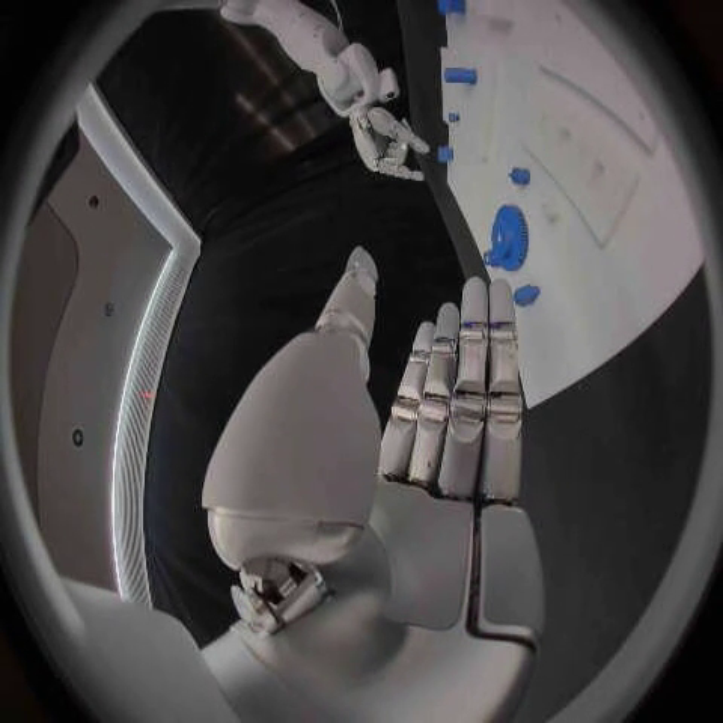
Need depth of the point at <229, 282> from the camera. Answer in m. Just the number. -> 1.271
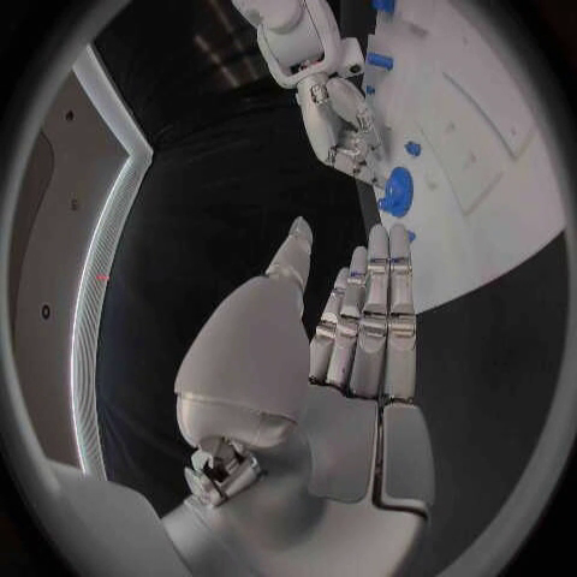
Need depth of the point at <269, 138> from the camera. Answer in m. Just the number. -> 1.203
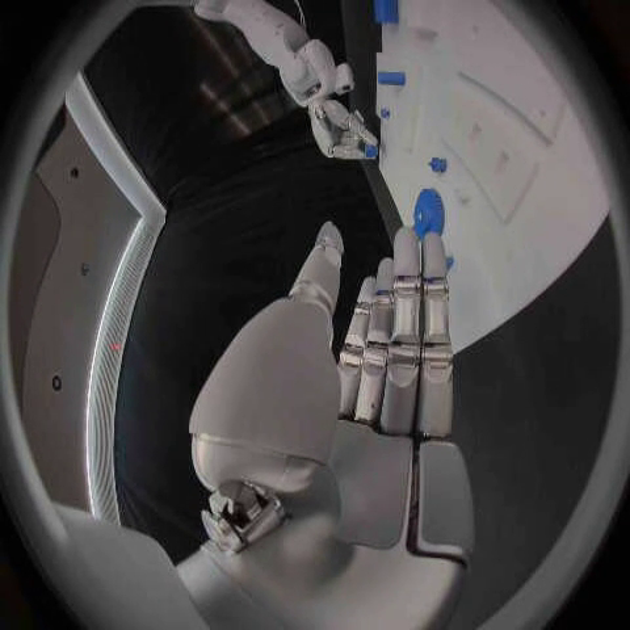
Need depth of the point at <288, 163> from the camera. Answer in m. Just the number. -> 1.404
